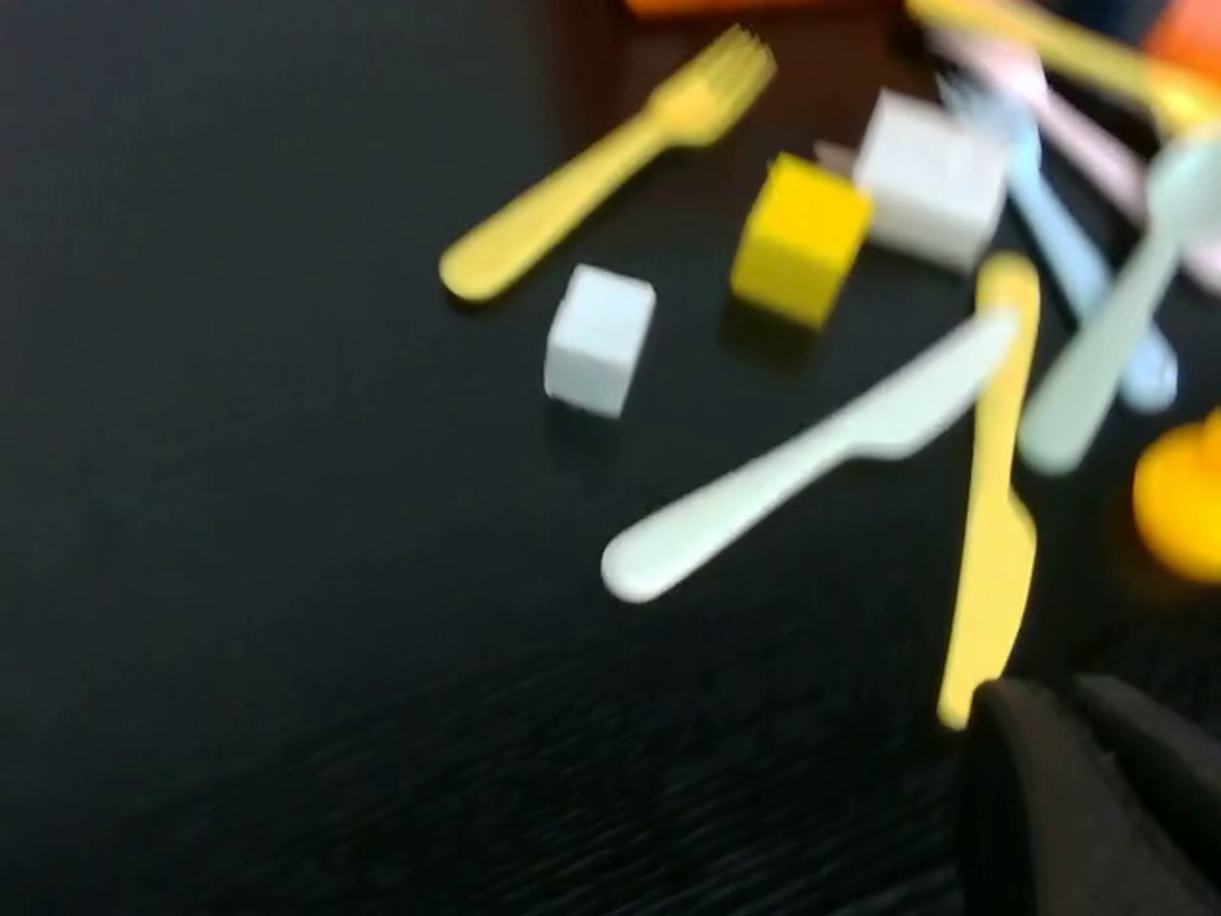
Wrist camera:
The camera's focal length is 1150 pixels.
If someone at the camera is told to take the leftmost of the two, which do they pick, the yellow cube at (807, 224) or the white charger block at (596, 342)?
the white charger block
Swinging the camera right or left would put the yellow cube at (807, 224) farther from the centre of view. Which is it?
left
